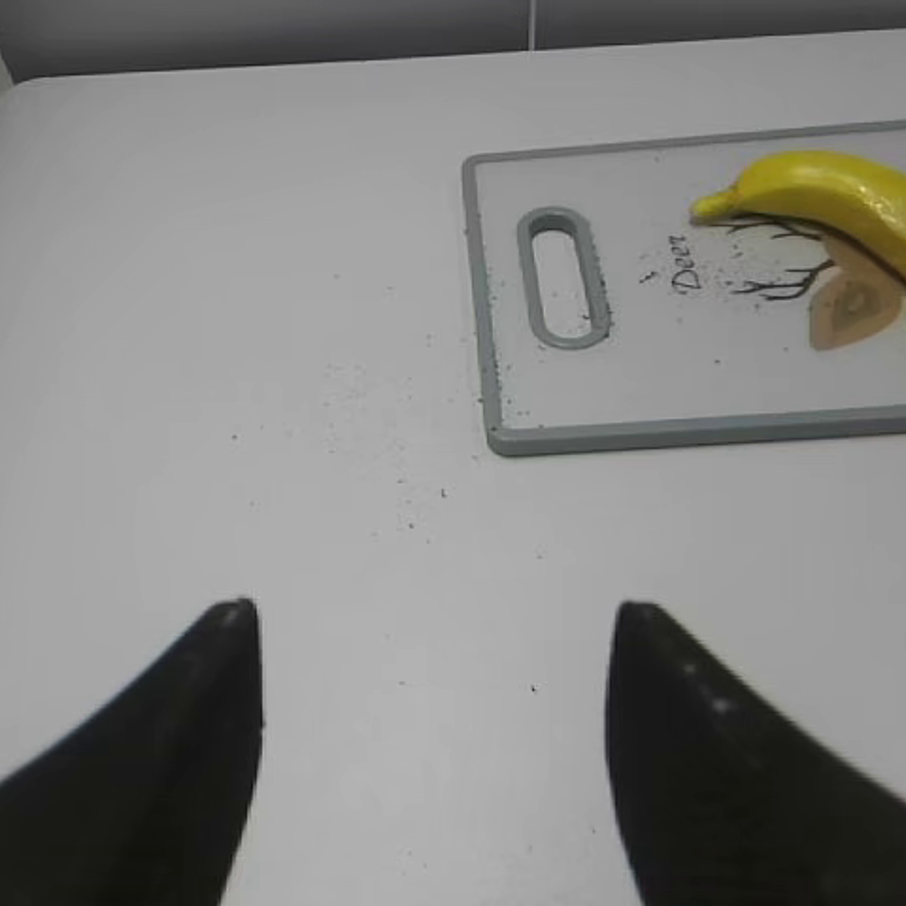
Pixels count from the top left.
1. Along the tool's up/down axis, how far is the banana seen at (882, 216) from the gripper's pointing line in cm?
0.7 cm up
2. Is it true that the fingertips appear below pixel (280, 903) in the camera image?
no
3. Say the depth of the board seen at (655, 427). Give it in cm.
roughly 41.8 cm
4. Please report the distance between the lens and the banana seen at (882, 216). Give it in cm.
roughly 46.5 cm
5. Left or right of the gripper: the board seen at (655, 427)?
right
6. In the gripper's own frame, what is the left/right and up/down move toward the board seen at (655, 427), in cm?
10.4 cm right; 7.5 cm down
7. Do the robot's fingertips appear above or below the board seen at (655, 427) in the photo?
below
